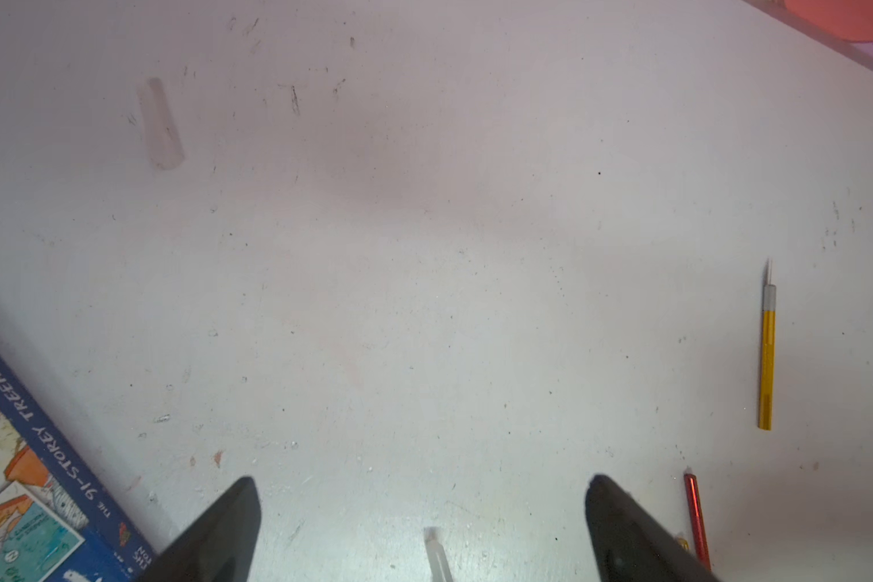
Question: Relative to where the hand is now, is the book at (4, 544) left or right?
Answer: left

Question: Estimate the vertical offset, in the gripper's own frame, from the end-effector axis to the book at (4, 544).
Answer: down by 3 inches

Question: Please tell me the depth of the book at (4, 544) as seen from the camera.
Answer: 6 inches

